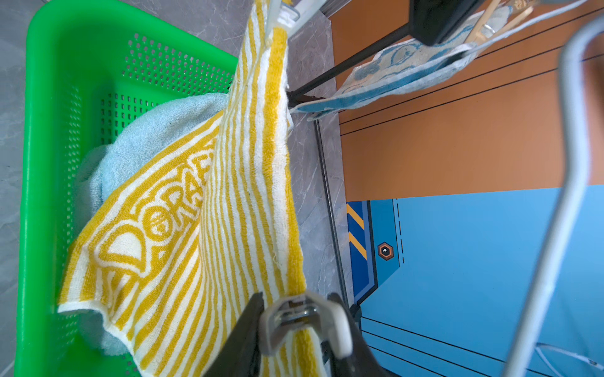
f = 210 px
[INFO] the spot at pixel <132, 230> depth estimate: 21.9 centimeters.
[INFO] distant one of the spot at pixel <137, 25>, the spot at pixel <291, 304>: The spot at pixel <137, 25>.
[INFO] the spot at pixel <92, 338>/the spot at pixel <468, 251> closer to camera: The spot at pixel <92, 338>.
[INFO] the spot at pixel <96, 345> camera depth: 22.4 centimeters.
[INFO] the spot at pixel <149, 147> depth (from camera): 25.2 centimeters.
